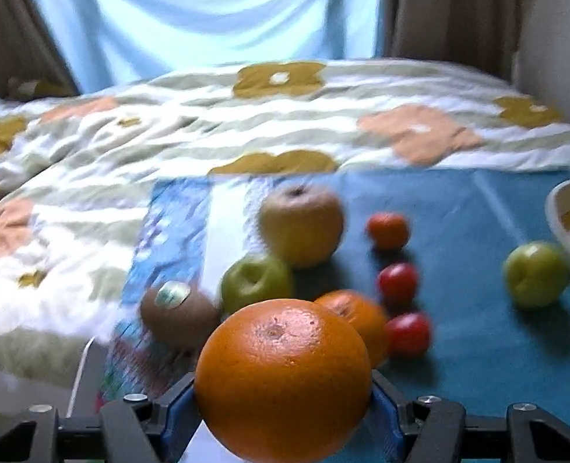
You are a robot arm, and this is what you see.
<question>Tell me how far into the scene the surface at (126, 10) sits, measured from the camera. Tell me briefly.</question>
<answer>About 1.41 metres.</answer>
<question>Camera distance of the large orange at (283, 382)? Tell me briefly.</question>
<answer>Approximately 0.11 metres.</answer>
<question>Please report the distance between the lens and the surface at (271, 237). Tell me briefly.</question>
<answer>Estimated at 0.33 metres.</answer>
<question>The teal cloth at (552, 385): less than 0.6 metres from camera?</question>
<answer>Yep.</answer>
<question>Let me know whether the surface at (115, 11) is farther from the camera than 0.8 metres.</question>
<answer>Yep.</answer>
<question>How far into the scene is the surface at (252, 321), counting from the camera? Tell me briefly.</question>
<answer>Roughly 0.12 metres.</answer>
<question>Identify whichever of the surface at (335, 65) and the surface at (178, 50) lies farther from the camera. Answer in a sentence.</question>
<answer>The surface at (178, 50) is farther.</answer>
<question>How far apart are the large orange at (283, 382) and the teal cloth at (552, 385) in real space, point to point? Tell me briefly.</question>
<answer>About 0.25 metres.</answer>
